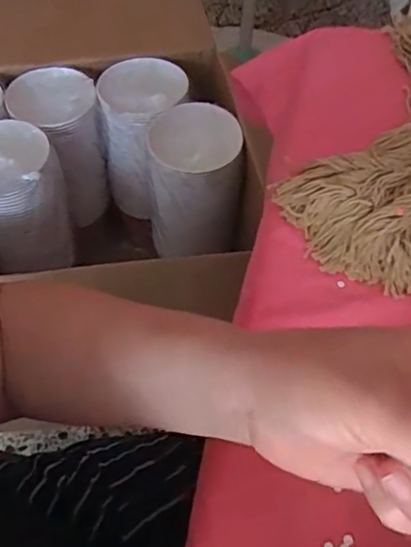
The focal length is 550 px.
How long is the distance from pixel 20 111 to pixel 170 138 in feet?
0.95

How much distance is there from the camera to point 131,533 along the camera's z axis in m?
0.49

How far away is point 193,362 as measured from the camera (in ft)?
0.79

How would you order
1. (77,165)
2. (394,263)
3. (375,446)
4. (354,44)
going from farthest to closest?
(77,165) > (354,44) > (394,263) > (375,446)

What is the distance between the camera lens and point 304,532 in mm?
327

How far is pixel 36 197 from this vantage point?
2.941 ft

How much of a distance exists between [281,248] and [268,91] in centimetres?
27.2

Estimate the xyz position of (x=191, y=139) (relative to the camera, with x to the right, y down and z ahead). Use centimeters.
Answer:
(-2.5, -23.4, 95.3)

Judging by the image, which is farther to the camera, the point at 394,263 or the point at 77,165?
the point at 77,165

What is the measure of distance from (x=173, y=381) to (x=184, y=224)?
0.87 m

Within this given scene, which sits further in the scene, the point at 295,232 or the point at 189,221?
the point at 189,221

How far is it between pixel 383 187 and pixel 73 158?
28.51 inches

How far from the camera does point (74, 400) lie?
31.7 centimetres

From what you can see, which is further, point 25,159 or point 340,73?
point 25,159

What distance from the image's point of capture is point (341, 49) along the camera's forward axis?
58.8 centimetres

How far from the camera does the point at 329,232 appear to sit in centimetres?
43.4

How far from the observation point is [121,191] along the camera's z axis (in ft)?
3.72

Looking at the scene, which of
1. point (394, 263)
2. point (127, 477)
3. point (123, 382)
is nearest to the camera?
point (123, 382)

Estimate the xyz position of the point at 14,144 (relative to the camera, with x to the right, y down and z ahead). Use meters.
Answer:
(-0.316, -0.215, 0.879)

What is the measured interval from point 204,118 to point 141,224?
353 mm

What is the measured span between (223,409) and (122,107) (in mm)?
836

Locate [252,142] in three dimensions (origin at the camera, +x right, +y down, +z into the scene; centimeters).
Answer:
(8.1, -23.2, 97.3)

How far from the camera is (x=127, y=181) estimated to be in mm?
1101
